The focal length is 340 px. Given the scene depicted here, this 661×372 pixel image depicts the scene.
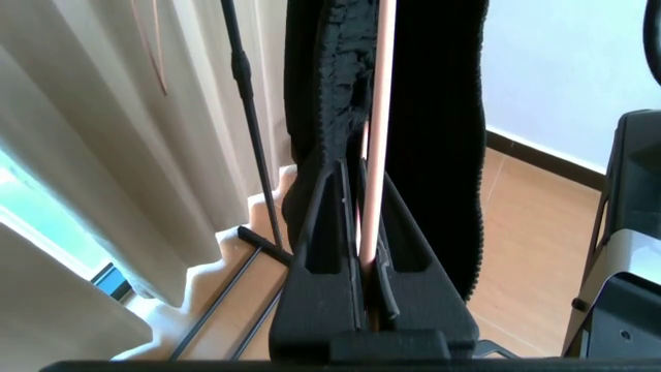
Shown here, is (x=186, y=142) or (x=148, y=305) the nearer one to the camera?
(x=186, y=142)

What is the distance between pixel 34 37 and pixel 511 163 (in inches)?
66.99

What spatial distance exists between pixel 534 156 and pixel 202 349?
5.168 ft

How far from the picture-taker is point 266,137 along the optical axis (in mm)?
1206

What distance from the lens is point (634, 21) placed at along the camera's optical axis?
1.06 metres

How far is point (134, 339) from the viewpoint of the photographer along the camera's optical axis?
105.8cm

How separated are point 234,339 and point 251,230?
1.311 feet

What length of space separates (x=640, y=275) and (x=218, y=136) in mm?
891

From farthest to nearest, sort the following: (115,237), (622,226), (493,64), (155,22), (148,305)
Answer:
1. (493,64)
2. (148,305)
3. (115,237)
4. (155,22)
5. (622,226)

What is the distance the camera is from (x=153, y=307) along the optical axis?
1.15 m

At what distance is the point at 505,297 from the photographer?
3.901 feet

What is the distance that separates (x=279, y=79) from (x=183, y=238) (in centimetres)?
60.5

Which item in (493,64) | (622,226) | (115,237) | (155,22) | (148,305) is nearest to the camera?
(622,226)

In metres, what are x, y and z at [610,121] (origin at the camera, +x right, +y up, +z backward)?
(1.091, 0.258, -1.280)

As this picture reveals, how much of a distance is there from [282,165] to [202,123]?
590 millimetres

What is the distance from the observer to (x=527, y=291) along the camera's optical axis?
47.23 inches

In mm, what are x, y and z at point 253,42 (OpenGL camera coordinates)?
(-201, 395, -910)

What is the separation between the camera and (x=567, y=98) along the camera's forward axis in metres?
1.31

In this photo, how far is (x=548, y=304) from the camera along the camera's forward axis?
3.851 ft

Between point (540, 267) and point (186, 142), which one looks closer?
point (186, 142)

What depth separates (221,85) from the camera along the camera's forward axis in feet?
3.19

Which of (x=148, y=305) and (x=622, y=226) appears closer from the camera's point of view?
(x=622, y=226)

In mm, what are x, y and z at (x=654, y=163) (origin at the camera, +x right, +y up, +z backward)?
(352, 27, -359)
